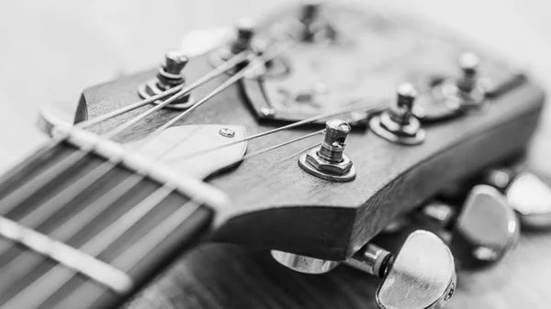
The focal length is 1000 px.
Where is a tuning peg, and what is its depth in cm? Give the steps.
Pixel: (476, 226)
Edges: (416, 214), (518, 236)
Size in the image = √((518 - 416)² + (236 - 214)²) = 104 px
Actual size ≈ 2.8 cm
Depth = focal length × actual size / size in the image = 1000 × 2.8 / 104 = 26.9 cm
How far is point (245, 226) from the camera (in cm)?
20.9
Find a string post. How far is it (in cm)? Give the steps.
Pixel: (331, 155)
Edges: (325, 179), (339, 119)
Size in the image = √((339 - 325)² + (179 - 119)²) = 62 px
Actual size ≈ 1.4 cm
Depth = focal length × actual size / size in the image = 1000 × 1.4 / 62 = 22.6 cm
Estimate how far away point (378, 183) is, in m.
0.232
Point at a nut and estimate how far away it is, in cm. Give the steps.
Pixel: (328, 164)
Edges: (306, 158), (351, 168)
Size in the image = √((351 - 306)² + (168 - 158)²) = 46 px
Actual size ≈ 1.1 cm
Depth = focal length × actual size / size in the image = 1000 × 1.1 / 46 = 23.9 cm
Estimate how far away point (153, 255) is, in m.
0.192
